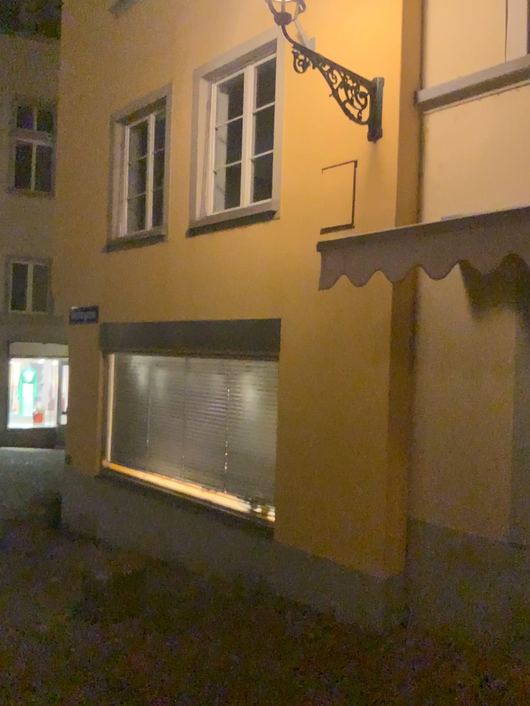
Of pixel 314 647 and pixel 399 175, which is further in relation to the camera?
pixel 399 175

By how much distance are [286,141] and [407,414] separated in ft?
7.85

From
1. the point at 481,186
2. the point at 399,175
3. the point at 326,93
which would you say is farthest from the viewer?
the point at 326,93

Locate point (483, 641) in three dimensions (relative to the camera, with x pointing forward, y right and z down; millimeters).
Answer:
(3879, 1396, 1844)

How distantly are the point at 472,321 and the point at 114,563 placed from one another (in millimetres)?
3241

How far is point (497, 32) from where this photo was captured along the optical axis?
157 inches

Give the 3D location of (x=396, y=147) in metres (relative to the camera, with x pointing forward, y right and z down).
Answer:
(4.32, 0.94, -1.48)

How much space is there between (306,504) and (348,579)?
64cm

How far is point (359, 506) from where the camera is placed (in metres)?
4.39

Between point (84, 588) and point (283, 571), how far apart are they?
156 cm

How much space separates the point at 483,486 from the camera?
13.0ft

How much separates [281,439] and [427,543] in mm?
1383

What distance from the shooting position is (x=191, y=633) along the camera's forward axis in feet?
14.0

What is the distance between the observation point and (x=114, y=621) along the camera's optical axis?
445 centimetres

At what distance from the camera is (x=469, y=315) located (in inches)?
160

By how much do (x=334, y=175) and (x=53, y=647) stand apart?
12.8 feet

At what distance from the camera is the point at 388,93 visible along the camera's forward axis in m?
4.37

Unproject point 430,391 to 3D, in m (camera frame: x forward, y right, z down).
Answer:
(4.24, 1.16, 0.27)

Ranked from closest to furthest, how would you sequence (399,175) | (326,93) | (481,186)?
(481,186) < (399,175) < (326,93)

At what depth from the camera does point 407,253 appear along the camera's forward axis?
2.56 metres

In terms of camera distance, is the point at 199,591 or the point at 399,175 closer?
the point at 399,175

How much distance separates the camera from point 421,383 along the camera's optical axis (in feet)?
14.0

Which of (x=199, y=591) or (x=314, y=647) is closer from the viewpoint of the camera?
(x=314, y=647)
